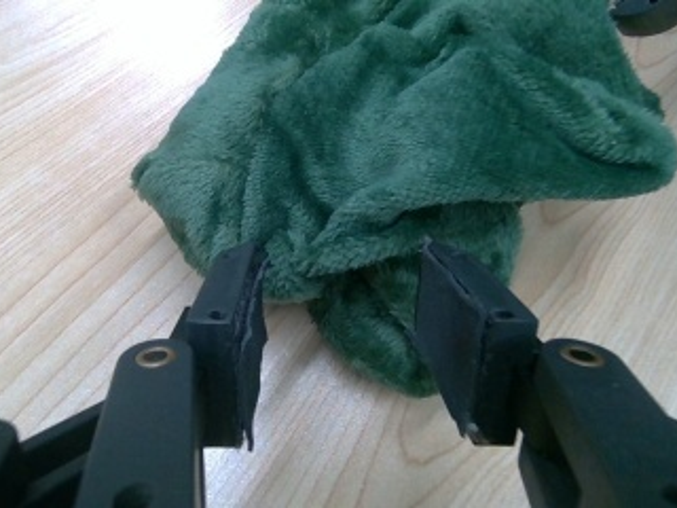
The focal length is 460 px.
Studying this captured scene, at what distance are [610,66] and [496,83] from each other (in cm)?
3.8

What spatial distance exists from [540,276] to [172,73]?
0.561 ft

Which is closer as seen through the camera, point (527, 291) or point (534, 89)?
point (534, 89)

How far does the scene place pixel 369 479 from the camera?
132mm

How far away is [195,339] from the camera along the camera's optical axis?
0.07 m

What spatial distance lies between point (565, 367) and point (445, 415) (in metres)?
0.08

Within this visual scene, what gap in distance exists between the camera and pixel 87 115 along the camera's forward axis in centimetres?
18.4

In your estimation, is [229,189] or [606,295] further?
[606,295]

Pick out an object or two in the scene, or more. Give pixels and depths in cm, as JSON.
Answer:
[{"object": "green fleece", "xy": [396, 128], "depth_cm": 12.4}]

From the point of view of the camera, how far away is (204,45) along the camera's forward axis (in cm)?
20.5

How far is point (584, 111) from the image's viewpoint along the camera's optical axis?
119mm

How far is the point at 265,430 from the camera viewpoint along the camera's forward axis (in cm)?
13.5

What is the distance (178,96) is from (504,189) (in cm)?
14.3

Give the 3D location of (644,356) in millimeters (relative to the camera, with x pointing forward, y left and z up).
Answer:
(154, -96, -32)

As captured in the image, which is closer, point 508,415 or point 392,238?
point 508,415

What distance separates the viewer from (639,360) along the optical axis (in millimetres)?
154

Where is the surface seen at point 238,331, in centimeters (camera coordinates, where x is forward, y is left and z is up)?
(7.7, 1.7, -1.3)

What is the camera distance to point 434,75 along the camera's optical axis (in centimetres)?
12.7
